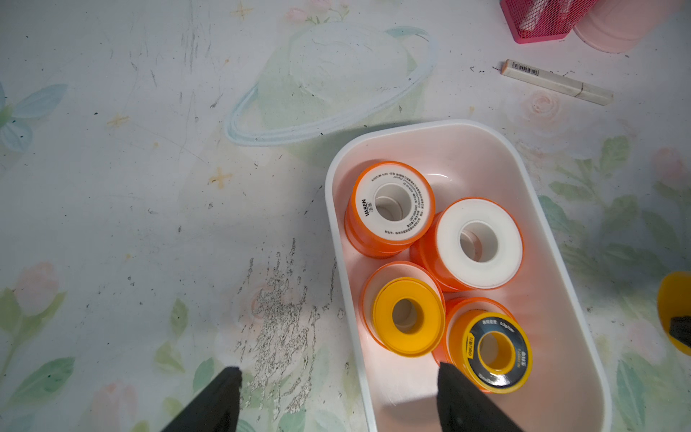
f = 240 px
Work out how far the gripper fingertips are from the yellow-rimmed spool near column 409, row 306. Answer in millimeters. Return JSON.
Answer: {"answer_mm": 127}
